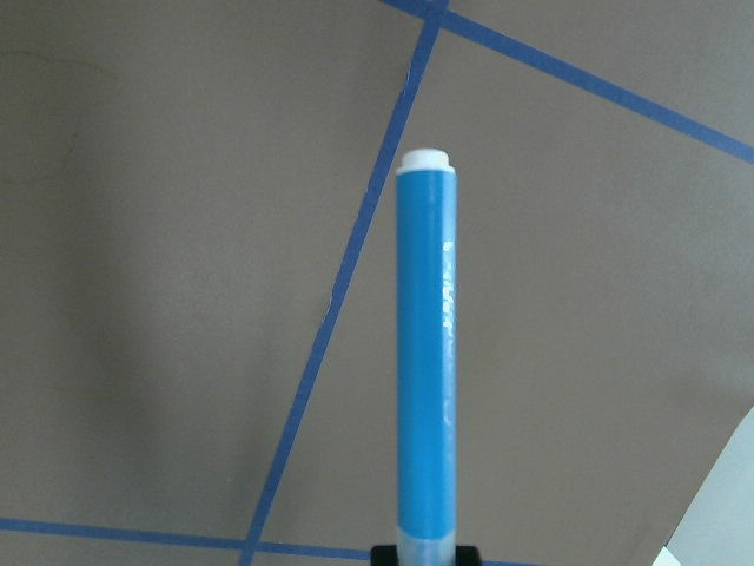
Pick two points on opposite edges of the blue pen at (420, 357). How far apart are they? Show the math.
Physical size ≈ 1.4 cm
Edges: (399, 357), (455, 357)
Apparent size = 455 - 399 = 56 px
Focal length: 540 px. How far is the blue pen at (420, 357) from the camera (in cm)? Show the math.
Depth = focal length * physical size / apparent size = 540 * 1.4 / 56 = 13.5 cm
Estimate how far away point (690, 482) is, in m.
0.53
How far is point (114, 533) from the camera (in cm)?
40.5
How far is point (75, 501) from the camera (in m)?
0.39
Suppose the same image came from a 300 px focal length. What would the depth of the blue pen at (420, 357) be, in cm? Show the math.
Depth = focal length * physical size / apparent size = 300 * 1.4 / 56 = 7.5 cm
